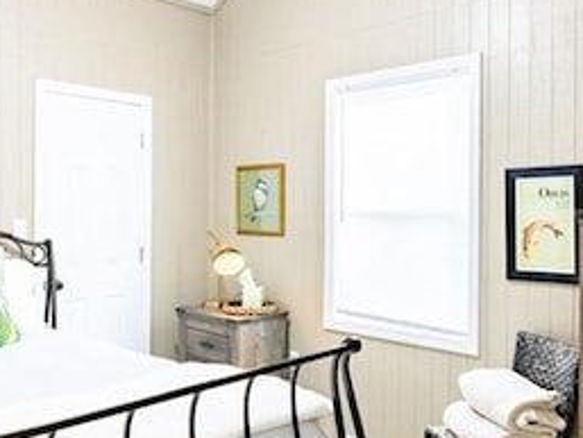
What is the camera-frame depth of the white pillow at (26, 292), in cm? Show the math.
Opposite edges: (24, 260), (24, 334)
Real size across the view ≈ 35.6 cm
Size in pixels = 334 - 260 = 74 px
Focal length ≈ 640 px
Depth = focal length × real size / size in pixels = 640 × 35.6 / 74 = 307.9 cm
